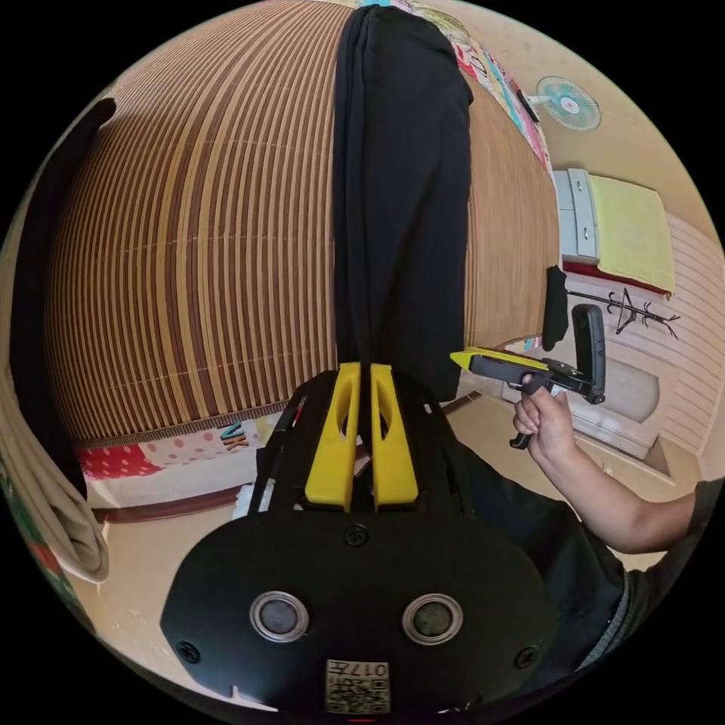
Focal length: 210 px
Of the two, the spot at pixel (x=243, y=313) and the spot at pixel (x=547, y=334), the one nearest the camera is the spot at pixel (x=243, y=313).
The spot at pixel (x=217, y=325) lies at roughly 16.8 cm from the camera.
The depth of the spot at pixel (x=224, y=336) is 17.4 cm.
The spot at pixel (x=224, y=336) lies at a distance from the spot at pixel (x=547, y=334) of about 97.9 cm.
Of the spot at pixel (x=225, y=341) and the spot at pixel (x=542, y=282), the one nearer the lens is the spot at pixel (x=225, y=341).
